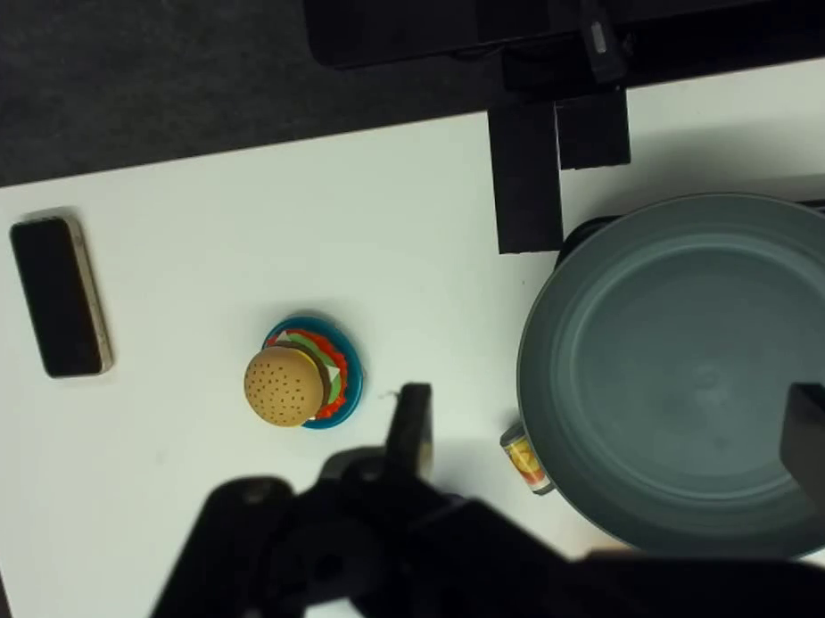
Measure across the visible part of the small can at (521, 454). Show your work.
Actual size ≈ 5.6 cm
Edges: (509, 430), (542, 494)
Size in pixels = √((542 - 509)² + (494 - 430)²) = 72 px
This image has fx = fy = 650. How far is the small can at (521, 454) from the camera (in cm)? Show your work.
Distance from the camera = focal length × actual size / size in pixels = 650 × 5.6 / 72 = 50.6 cm
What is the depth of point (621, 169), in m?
0.470
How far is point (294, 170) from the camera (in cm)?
54.0
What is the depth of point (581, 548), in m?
0.536
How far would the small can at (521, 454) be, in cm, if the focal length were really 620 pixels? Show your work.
Distance from the camera = focal length × actual size / size in pixels = 620 × 5.6 / 72 = 48.2 cm
